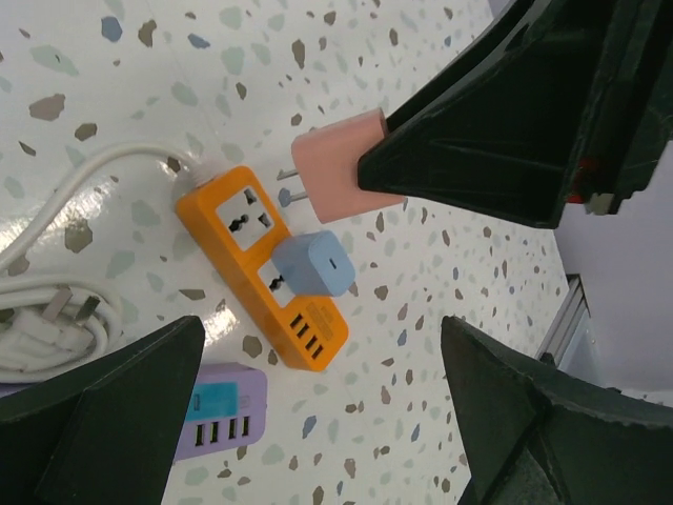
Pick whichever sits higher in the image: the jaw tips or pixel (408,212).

Pixel (408,212).

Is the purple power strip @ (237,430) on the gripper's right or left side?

Left.

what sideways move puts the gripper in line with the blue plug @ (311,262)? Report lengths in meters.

Left 0.011 meters.

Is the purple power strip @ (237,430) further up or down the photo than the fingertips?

Down.

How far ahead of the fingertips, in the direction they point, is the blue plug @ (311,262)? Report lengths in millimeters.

88 millimeters.

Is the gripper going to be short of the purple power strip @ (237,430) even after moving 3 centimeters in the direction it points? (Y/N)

N.

